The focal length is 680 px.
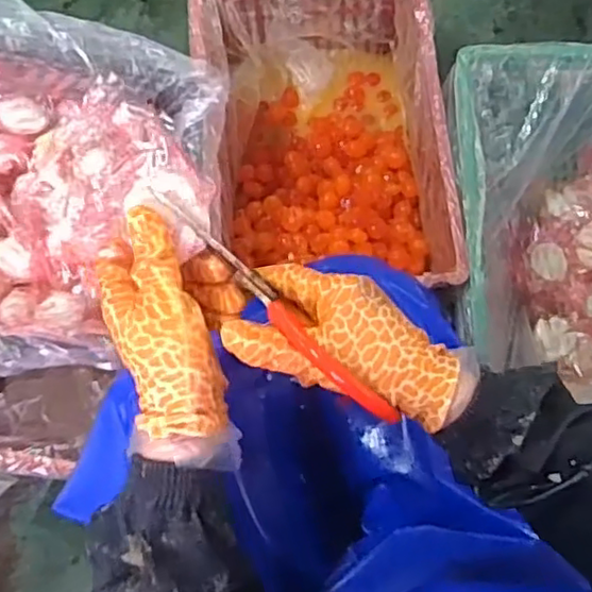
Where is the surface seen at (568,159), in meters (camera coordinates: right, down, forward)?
(0.393, -0.197, 0.938)

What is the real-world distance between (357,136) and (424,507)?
595mm

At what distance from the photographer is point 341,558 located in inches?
22.28

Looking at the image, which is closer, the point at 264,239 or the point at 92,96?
the point at 92,96

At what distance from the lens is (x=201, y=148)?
75.3 centimetres

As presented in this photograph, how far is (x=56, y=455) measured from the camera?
0.735 meters

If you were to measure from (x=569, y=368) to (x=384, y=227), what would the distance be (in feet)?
1.016

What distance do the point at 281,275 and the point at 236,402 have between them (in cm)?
17.2

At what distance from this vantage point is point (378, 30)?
3.167 feet

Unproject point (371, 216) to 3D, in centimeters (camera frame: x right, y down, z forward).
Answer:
(10.6, -11.3, 92.9)

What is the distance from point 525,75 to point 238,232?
42.3 centimetres

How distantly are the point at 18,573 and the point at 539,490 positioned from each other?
2.582 feet

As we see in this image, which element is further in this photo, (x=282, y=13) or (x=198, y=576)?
(x=282, y=13)

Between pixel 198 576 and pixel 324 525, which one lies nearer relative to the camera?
pixel 198 576

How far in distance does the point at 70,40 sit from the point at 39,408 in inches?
15.37

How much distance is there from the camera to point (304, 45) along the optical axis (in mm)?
963

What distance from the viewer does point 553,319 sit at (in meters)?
0.903

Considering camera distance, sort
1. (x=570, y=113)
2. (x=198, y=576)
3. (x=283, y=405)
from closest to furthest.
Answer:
(x=198, y=576), (x=283, y=405), (x=570, y=113)

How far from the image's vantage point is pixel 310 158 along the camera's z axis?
990 mm

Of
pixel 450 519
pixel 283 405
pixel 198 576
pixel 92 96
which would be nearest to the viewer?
pixel 198 576

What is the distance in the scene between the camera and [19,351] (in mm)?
639

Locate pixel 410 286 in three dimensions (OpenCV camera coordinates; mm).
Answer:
(106, -10, 617)

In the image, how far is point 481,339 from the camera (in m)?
0.734
